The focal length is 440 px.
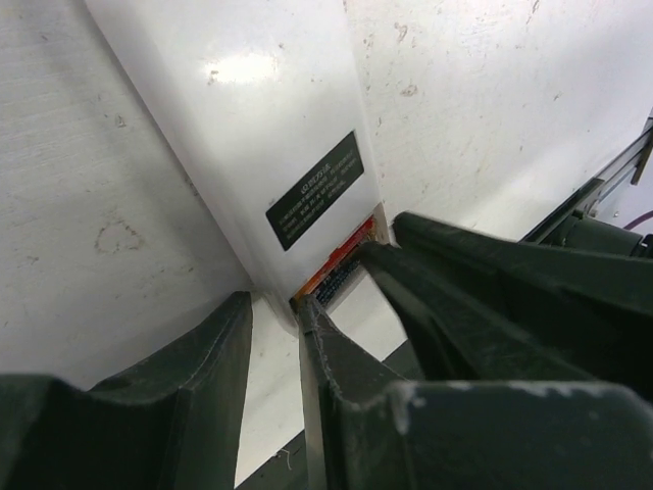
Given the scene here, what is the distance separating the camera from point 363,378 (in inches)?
3.04

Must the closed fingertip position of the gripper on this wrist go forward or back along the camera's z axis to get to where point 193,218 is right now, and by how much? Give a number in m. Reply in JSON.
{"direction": "back", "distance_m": 0.027}

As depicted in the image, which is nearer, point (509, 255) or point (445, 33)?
point (509, 255)

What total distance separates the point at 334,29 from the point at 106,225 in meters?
0.074

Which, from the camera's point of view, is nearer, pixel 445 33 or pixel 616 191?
pixel 445 33

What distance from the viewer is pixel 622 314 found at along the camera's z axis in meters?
0.109

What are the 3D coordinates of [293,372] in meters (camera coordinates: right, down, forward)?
(-0.015, 0.056, 0.195)

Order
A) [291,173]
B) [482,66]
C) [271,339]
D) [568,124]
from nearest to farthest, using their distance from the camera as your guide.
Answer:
[291,173]
[271,339]
[482,66]
[568,124]

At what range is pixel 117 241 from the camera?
0.351 ft

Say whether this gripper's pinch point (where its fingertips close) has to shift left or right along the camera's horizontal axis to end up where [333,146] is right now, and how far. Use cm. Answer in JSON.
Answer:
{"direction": "right", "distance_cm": 2.0}

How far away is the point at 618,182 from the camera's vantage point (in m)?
0.591

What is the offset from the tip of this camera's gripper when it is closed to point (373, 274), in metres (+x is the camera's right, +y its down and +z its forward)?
(0.034, -0.009, 0.004)

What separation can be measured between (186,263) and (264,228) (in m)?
0.027

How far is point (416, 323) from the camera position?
14.1cm

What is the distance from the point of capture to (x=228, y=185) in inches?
4.10

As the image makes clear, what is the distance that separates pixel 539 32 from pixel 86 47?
233mm

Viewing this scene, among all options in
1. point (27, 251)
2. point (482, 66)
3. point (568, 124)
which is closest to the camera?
point (27, 251)

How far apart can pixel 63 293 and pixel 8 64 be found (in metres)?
0.052

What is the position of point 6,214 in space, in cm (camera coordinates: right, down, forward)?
(-6.6, -0.6, 8.6)

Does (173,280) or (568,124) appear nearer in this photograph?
(173,280)

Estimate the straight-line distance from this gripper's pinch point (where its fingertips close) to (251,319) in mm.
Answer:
11

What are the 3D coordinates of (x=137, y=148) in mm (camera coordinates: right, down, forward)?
(-45, -23, 101)

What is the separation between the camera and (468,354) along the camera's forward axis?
0.114 meters

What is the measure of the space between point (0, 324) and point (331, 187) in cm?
9.2

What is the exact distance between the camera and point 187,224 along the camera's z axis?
121mm

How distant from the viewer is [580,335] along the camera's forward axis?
0.125m

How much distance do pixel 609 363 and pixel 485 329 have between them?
3.8cm
